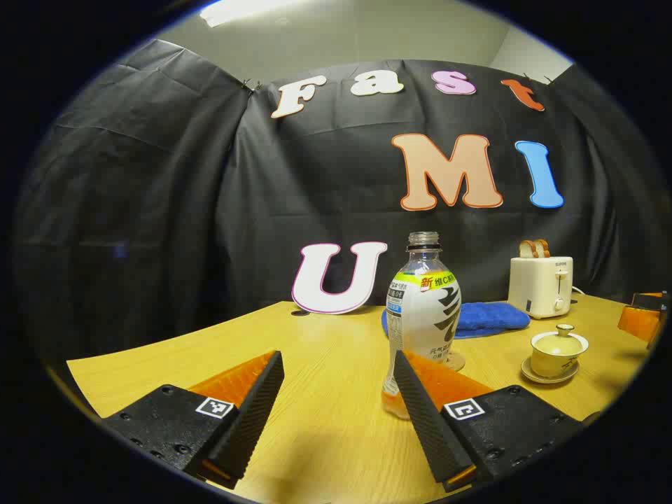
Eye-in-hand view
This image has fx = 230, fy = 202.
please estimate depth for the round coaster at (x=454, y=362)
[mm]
Approx. 245 mm.
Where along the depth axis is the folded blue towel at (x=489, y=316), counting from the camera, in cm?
Approx. 34.1 cm.
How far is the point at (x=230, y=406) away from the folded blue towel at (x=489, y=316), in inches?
Approx. 17.5 in.
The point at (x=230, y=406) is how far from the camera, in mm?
Approx. 64 mm.
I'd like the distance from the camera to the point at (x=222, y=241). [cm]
Approx. 71.3 cm.
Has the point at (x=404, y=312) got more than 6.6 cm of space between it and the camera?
Yes.
